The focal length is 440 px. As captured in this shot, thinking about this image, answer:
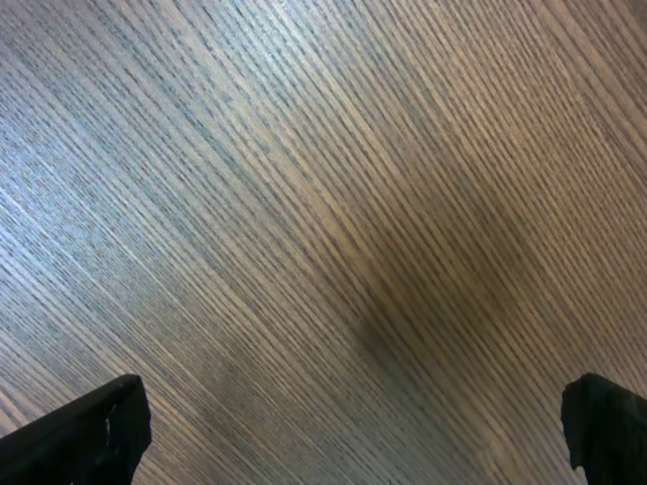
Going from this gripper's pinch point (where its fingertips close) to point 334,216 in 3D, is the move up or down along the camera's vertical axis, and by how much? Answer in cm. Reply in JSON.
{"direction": "up", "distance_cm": 4.3}

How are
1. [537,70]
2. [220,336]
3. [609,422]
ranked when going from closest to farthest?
[609,422]
[537,70]
[220,336]

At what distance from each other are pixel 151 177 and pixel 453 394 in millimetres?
128

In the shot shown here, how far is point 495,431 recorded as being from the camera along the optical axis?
157 millimetres

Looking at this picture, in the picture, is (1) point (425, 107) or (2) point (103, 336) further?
(2) point (103, 336)

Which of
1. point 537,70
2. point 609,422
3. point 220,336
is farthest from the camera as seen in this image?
point 220,336

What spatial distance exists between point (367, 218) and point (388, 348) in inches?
1.84

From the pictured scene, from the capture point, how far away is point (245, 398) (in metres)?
0.16

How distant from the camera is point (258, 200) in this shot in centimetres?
14.5

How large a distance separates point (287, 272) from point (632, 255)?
0.389 feet

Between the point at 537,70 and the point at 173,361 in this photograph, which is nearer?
the point at 537,70

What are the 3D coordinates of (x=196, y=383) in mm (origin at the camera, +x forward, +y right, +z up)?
(160, -45, -50)

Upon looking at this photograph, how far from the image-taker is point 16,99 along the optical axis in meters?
0.14

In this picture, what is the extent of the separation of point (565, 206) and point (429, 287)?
0.173ft

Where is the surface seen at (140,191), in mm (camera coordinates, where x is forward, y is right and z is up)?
(147, -58, 16)

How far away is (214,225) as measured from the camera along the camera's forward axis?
5.82 inches

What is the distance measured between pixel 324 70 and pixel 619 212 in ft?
0.35

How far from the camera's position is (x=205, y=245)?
14.9 centimetres

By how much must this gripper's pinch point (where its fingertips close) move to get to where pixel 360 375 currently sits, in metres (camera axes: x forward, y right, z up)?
(0.061, 0.005, -0.013)

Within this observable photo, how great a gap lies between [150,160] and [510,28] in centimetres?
12.0

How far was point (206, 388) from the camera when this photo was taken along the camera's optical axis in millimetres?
160

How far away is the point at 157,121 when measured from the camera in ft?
0.47

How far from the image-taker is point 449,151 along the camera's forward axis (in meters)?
0.14

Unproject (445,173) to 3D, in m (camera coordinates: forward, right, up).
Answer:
(0.139, 0.040, 0.023)

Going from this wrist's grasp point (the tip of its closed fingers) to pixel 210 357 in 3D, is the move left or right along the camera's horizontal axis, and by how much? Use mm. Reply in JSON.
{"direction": "left", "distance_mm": 47}

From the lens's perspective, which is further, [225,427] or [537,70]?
[225,427]

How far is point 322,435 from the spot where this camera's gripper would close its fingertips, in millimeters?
77
